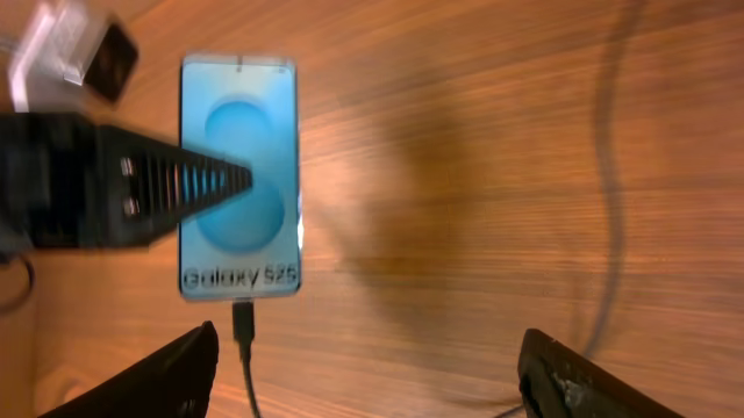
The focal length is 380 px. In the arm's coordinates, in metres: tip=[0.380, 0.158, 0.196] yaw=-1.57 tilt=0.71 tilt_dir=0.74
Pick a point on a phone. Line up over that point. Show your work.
Phone: pixel (241, 238)
Where the gripper would land: (511, 274)
Error right in the image ≈ -0.125 m
Error up in the image ≈ 0.026 m
Image right, in the arm's axes = (cos(yaw), sin(yaw)) = (cos(-1.57), sin(-1.57)) = (0.001, -1.000)
Image up, in the arm's axes = (-sin(yaw), cos(yaw)) = (1.000, 0.001)
Move = error right × image right + error up × image up = -0.125 × (0.001, -1.000) + 0.026 × (1.000, 0.001) = (0.026, 0.125) m
New position = tip + move = (0.380, 0.158) + (0.026, 0.125) = (0.406, 0.283) m
Length of the move = √(0.026² + 0.125²) = 0.128 m
Lined up before the move (within 0.02 m)? 0.128 ≥ 0.02, so no
